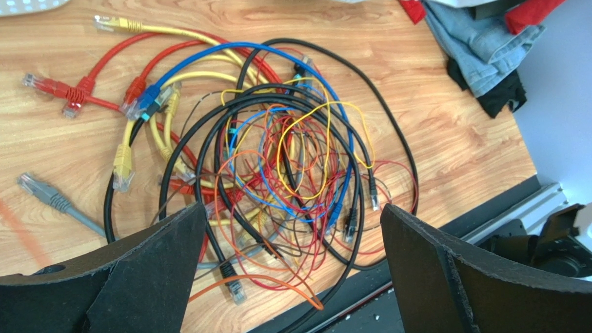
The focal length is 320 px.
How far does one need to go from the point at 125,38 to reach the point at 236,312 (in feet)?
1.01

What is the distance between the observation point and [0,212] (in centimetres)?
25.2

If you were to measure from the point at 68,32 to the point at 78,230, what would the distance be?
19.5cm

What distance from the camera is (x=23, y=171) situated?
265 mm

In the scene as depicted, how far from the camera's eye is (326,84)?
1.376 feet

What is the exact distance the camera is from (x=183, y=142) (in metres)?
0.30

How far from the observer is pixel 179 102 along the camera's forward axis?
0.34 metres

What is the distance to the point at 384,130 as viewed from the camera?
1.567 ft

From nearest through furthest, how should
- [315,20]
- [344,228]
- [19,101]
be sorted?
[19,101], [344,228], [315,20]

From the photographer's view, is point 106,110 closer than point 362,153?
Yes

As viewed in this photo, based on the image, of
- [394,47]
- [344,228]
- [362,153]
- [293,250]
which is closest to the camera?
[293,250]

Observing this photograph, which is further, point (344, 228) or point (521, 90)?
point (521, 90)

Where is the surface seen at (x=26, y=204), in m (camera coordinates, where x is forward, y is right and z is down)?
(0.261, -0.226, 0.032)

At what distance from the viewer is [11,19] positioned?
29.0 cm

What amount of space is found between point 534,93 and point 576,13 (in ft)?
0.50

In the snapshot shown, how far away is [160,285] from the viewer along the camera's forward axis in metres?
0.10

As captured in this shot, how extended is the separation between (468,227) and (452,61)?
308mm

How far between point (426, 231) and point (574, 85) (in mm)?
736

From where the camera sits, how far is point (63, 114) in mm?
288

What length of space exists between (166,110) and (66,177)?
10.7 cm

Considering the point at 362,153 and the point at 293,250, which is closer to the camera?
the point at 293,250

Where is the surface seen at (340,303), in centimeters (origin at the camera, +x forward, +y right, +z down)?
(37.8, 5.4, 16.6)

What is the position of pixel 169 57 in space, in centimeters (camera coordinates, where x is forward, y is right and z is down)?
(35.1, -14.0, -12.1)
